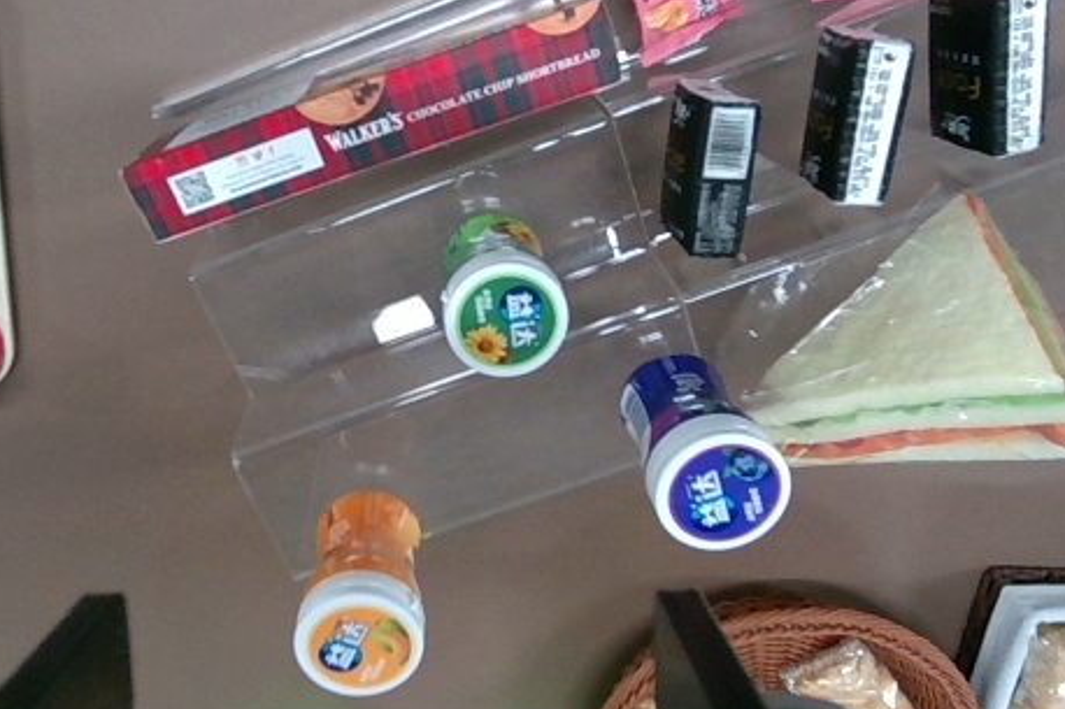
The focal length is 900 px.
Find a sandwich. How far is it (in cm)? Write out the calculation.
Location: (940, 361)
Opposite edges: (825, 461), (1049, 312)
Apparent span = √((1049 - 825)² + (461 - 312)²) = 269 px
True span ≈ 11.1 cm
Distance from the camera = focal length × true span / apparent span = 900 × 11.1 / 269 = 37.1 cm
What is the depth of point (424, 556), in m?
0.639
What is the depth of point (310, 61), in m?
0.510
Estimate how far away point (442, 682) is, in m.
0.679
